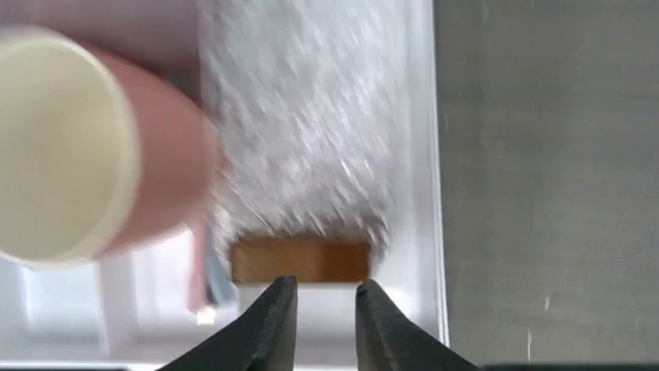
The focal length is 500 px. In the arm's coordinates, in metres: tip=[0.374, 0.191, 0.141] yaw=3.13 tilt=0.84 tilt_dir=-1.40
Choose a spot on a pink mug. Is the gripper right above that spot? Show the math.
Pink mug: pixel (84, 154)
Where the gripper would land: (348, 270)
Gap right in the picture ≈ -0.103 m
Gap up in the picture ≈ 0.045 m
Picture right, in the arm's axes = (cos(yaw), sin(yaw)) = (cos(3.13), sin(3.13)) = (-1.000, 0.012)
Picture up, in the arm's axes = (-sin(yaw), cos(yaw)) = (-0.012, -1.000)
Move = gap right × picture right + gap up × picture up = -0.103 × (-1.000, 0.012) + 0.045 × (-0.012, -1.000) = (0.102, -0.046) m
Target = tip + move = (0.374, 0.191) + (0.102, -0.046) = (0.476, 0.145) m
Distance to move = √(0.102² + (-0.046)²) = 0.112 m
Lined up (within 0.02 m)? 0.112 ≥ 0.02, so no
